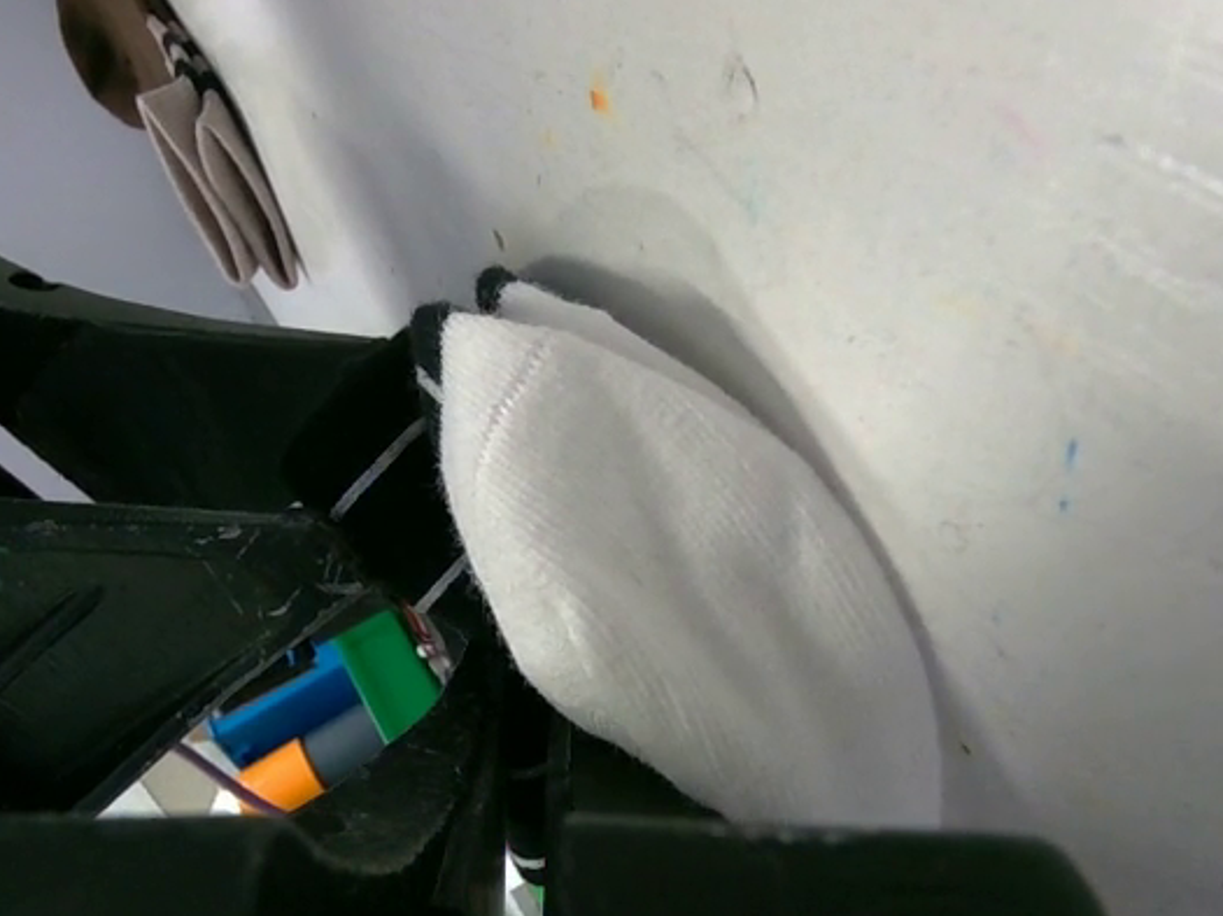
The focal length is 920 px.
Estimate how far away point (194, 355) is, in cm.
17.3
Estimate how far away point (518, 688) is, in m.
0.11
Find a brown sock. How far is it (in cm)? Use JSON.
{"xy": [185, 143], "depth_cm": 27.6}
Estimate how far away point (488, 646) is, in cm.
12.9
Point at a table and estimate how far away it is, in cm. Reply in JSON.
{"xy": [930, 213], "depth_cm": 5.2}
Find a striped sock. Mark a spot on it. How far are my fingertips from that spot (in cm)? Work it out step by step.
Where the fingertips would meet: pixel (543, 647), depth ≈ 14.9 cm
Striped sock: pixel (674, 611), depth ≈ 8.1 cm
Ahead = object depth − fingertip depth = 8.1 − 14.9 = -6.8 cm
Right of the fingertips ≈ 1.4 cm
Down from the fingertips ≈ -1.2 cm
Distance = √(ahead² + right² + down²) = √((-6.8)² + 1.4² + (-1.2)²) = 7.0 cm
